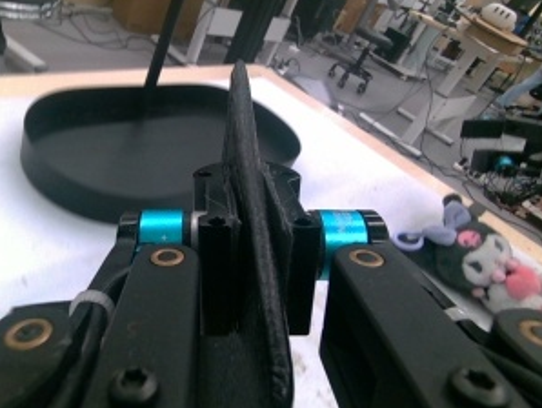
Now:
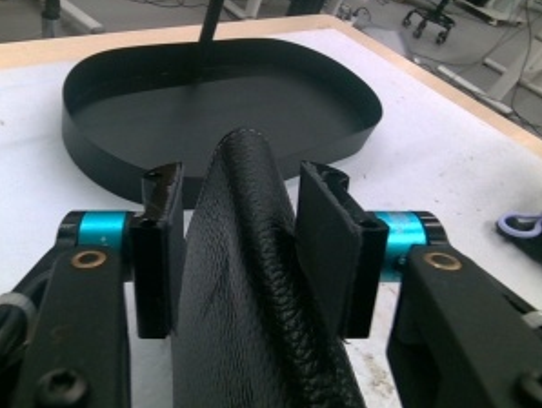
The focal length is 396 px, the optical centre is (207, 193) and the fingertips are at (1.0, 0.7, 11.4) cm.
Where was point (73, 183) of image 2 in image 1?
[33, 204]
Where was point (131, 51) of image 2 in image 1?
[86, 93]
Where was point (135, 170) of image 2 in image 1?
[92, 193]
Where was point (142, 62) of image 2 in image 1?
[94, 102]
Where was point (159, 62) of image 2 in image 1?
[109, 102]
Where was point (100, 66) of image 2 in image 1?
[57, 103]
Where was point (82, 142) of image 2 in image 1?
[43, 168]
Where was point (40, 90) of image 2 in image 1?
out of view
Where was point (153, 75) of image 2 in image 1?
[104, 112]
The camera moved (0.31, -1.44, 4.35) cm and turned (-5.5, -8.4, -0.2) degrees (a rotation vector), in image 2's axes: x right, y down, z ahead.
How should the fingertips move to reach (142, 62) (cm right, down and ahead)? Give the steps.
Same point in image 1: (94, 102)
Lens distortion: small
Without the rotation = (94, 102) rotated by (5.5, 8.4, 0.2) degrees = (153, 64)
Parallax in x = 153 - 142 = 11 px
Pixels from centre = 153 - 207 = -54 px
Depth = (focal length * move right - pixels from centre * move ahead) / parallax = (396 * 0.31 - (-54) * 4.35) / 11 = (122.76 - (-234.9)) / 11 = 357.66 / 11 = 32.5 cm
Right of the camera = (x - centre x) * depth / focal length = (142 - 207) * 32.5 / 396 = -5.3 cm
Down from the camera = (y - centre y) * depth / focal length = (62 - 193) * 32.5 / 396 = -10.8 cm
Offset = (right, down, depth) - fingertips = (-5.3, -10.8, 32.5) - (1.0, 0.7, 11.4) = (-6.3, -11.5, 21.1) cm
Between the fingers? no
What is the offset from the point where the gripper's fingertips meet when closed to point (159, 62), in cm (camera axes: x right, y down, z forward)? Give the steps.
Same point in image 1: (109, 102)
Lens distortion: small
Without the rotation = (109, 102) rotated by (5.5, 8.4, 0.2) degrees = (168, 64)
Parallax in x = 168 - 159 = 9 px, too small to triangulate
Estimated depth ~ 34.5 cm
Right of the camera = (x - centre x) * depth / focal length = (159 - 207) * 34.5 / 396 = -4.2 cm
Down from the camera = (y - centre y) * depth / focal length = (62 - 193) * 34.5 / 396 = -11.4 cm
Offset = (right, down, depth) - fingertips = (-4.2, -11.4, 34.5) - (1.0, 0.7, 11.4) = (-5.2, -12.1, 23.1) cm
Between the fingers? no
